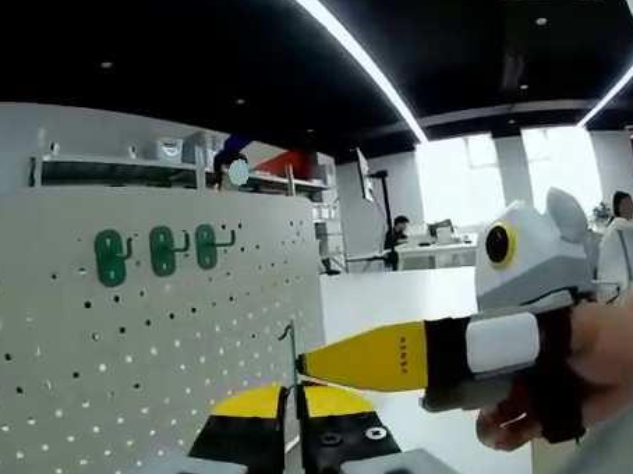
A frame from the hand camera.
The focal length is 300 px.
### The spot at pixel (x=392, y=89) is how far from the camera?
About 3.083 m from the camera.

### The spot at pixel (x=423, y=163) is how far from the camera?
About 5.324 m from the camera.

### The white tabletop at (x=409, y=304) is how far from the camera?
About 1.111 m from the camera.

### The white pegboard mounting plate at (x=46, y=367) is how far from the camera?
About 0.127 m from the camera.

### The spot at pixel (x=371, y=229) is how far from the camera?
About 5.395 m from the camera.

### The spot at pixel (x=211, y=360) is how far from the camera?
About 0.268 m from the camera.

